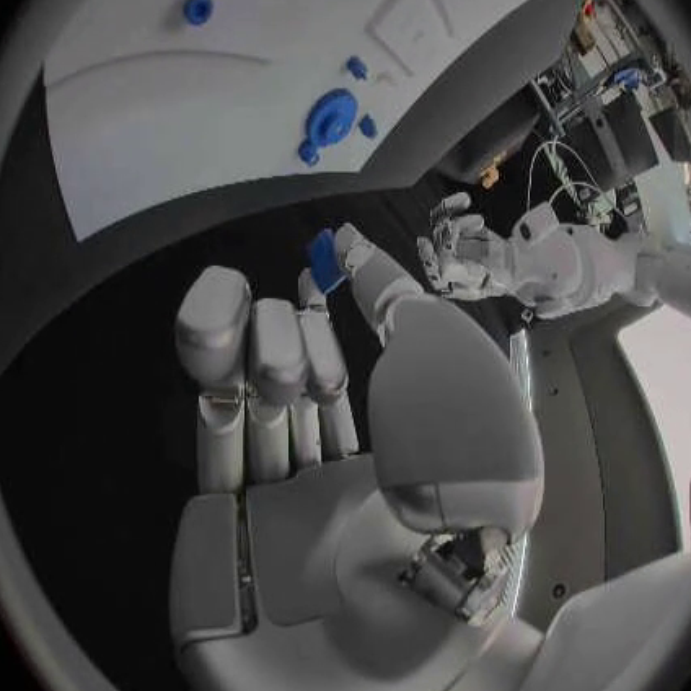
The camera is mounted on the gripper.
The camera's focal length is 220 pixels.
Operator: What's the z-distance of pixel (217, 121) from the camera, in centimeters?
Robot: 11.3 centimeters
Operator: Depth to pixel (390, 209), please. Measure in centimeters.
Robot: 114.3 centimeters
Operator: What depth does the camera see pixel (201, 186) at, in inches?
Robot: 6.2 inches
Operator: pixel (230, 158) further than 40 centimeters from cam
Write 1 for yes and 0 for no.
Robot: 0
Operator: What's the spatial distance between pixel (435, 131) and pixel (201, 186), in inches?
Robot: 18.2 inches
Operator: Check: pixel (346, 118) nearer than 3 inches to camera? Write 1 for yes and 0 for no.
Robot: 0
